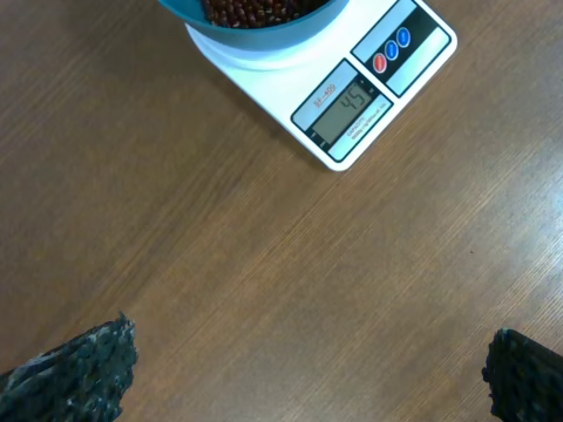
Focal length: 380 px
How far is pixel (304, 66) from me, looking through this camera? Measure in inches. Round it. It's about 12 in away.
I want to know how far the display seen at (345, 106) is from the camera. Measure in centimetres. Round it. Roughly 31 cm from the viewpoint.
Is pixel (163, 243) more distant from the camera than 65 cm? no
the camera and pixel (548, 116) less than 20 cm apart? no
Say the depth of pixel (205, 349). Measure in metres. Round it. Roughly 0.33 m.
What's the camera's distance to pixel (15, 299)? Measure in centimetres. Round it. 35 cm.
